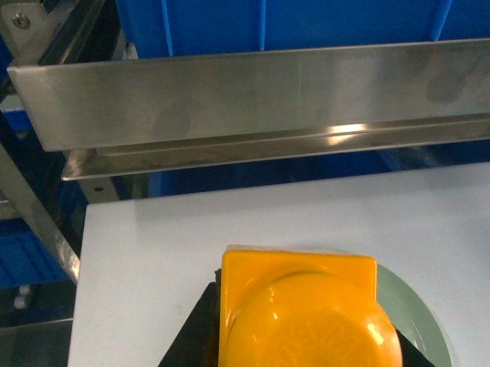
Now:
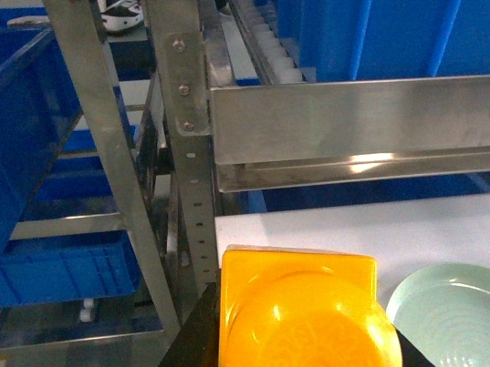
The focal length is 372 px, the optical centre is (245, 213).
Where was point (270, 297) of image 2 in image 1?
moved
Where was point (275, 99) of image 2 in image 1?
[85, 79]
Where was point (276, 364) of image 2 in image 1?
moved
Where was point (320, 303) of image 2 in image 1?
on the gripper
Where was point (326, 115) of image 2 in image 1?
[150, 95]
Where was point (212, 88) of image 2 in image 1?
[8, 69]
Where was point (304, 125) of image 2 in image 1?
[129, 106]
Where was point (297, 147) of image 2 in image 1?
[130, 131]
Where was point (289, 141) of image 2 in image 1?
[119, 124]
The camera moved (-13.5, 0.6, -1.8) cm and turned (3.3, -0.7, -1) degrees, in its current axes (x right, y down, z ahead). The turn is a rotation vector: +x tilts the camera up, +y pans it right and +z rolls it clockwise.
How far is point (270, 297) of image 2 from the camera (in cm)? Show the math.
In image 1: it moved, so can't triangulate
Depth by eye ~ 6.9 cm
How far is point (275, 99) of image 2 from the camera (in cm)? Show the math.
In image 1: (85, 79)
Lens distortion: small
Without the rotation = (85, 79) rotated by (-3.3, 0.7, 1) degrees = (95, 101)
Shift in x = 95 - 275 = -180 px
Pixels from centre = 95 - 245 = -150 px
Depth = (focal length * move right - pixels from centre * move ahead) / shift = (372 * (-13.5) - (-150) * (-1.8)) / (-180) = (-5022 - 270) / (-180) = -5292 / (-180) = 29.4 cm
